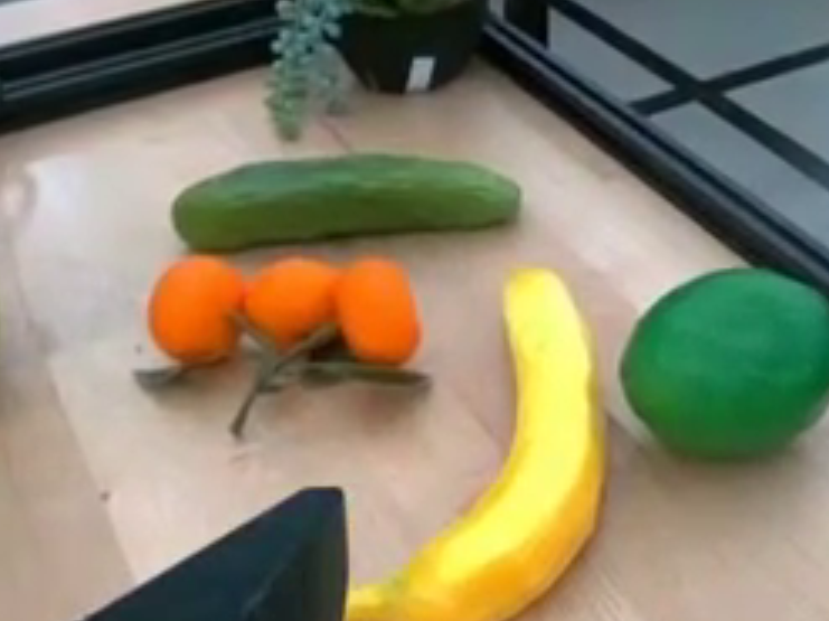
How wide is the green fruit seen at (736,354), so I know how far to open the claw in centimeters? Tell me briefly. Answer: Probably around 7.7 cm.
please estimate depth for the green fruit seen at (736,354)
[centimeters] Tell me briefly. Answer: Looks like 37.7 cm.
